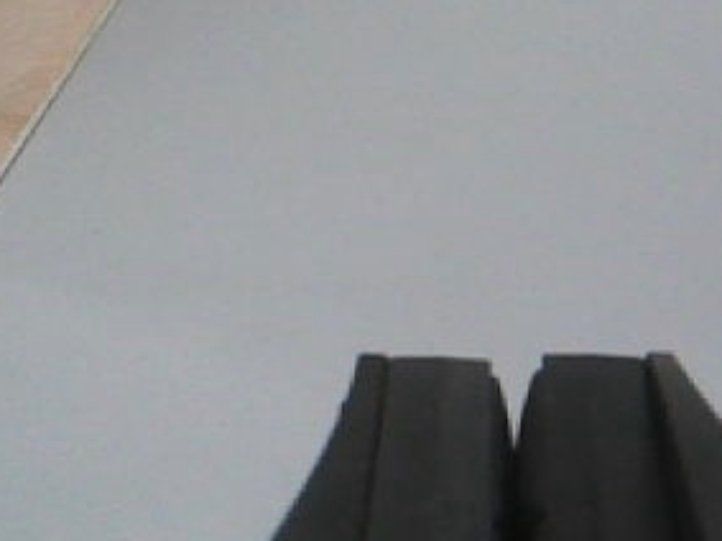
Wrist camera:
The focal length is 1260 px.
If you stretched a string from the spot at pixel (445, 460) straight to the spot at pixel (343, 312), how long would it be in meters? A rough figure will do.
approx. 1.4 metres
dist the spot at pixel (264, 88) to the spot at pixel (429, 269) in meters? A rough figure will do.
approx. 0.5 metres
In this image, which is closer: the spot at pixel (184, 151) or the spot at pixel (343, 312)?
the spot at pixel (343, 312)
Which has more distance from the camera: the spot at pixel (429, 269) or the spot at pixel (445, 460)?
the spot at pixel (429, 269)
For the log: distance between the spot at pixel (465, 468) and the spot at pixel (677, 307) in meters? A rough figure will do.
approx. 1.5 metres
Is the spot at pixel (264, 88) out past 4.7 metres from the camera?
no
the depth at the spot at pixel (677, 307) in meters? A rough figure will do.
approx. 1.5 metres
